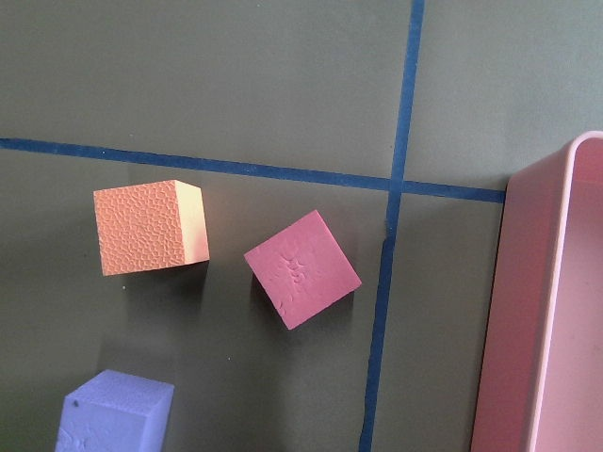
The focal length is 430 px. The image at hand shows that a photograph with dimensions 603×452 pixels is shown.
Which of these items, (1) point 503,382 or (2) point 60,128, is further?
(2) point 60,128

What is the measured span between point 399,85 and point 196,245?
0.209m

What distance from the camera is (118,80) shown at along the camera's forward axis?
0.368 m

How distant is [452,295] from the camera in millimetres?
356

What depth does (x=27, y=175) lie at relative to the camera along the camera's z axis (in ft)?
1.216

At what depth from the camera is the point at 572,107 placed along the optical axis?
0.353 metres

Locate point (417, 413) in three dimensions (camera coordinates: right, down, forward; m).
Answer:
(0.095, 0.156, 0.357)

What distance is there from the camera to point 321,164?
36.1 cm

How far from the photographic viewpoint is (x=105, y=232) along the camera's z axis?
30.6 cm

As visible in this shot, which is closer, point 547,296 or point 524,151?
point 547,296

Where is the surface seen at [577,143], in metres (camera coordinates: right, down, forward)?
(0.161, -0.047, 0.253)

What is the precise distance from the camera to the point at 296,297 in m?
0.303

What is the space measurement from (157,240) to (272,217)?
0.319 ft

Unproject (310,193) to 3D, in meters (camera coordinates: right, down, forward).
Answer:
(0.007, -0.026, 0.361)

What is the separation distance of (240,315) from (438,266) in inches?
6.65

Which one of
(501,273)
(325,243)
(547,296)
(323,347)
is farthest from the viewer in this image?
(323,347)

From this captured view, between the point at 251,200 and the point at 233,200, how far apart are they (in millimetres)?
15

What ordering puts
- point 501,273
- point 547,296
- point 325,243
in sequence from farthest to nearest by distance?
point 501,273 > point 325,243 > point 547,296

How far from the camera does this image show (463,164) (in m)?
0.356

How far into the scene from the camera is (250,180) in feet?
1.192

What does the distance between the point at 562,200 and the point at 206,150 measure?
10.31 inches

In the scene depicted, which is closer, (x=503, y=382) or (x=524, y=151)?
(x=503, y=382)

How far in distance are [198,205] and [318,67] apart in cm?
15.2
